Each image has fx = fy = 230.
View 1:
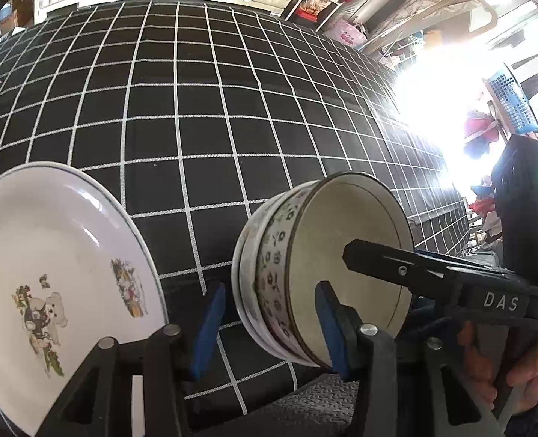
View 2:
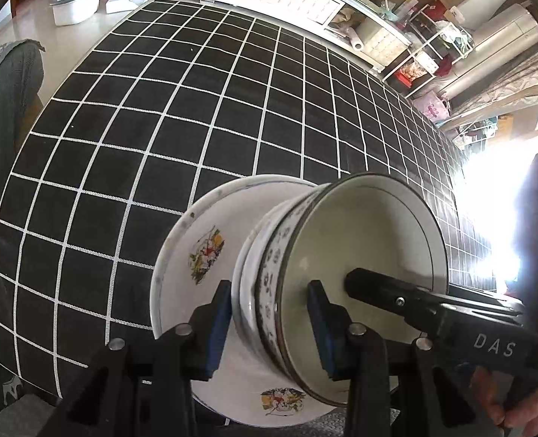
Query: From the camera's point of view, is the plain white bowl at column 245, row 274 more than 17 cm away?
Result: no
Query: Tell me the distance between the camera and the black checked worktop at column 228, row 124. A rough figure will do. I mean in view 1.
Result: The depth is 20 cm.
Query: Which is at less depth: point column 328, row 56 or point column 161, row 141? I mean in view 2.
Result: Point column 161, row 141, by the look of it.
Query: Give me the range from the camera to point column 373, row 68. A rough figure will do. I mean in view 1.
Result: Approximately 47 cm.
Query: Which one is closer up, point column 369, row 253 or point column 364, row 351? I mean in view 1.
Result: Point column 364, row 351 is closer to the camera.
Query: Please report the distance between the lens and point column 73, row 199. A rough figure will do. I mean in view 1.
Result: Somewhere near 10 cm.
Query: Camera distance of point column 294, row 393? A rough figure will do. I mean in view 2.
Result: Close to 12 cm.
